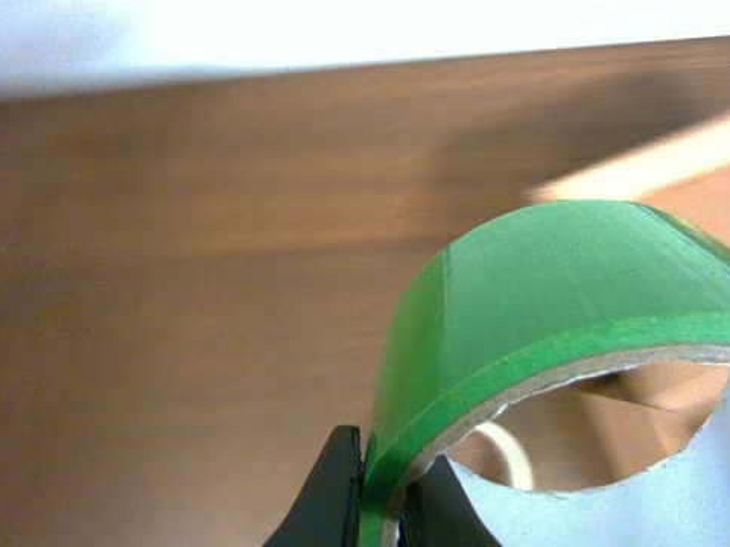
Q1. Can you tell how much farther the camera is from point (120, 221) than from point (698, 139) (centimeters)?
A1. 9.3

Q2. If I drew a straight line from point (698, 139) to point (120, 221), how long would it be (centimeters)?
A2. 42.3

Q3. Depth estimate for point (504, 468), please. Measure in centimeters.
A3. 35.6

